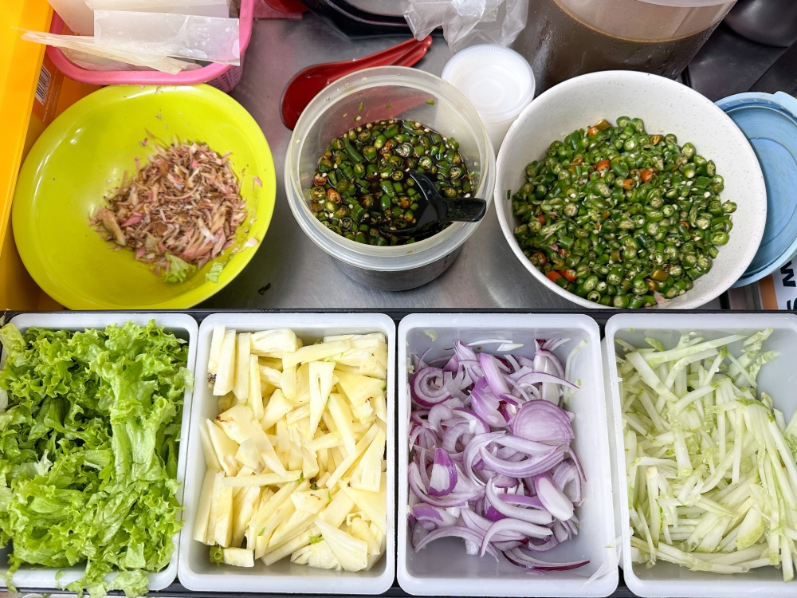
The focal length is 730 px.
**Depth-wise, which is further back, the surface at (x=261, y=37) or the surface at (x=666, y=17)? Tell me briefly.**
The surface at (x=261, y=37), by depth.

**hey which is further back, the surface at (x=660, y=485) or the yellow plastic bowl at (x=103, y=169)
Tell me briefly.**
That would be the yellow plastic bowl at (x=103, y=169).

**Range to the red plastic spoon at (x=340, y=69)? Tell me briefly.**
587 millimetres from the camera.

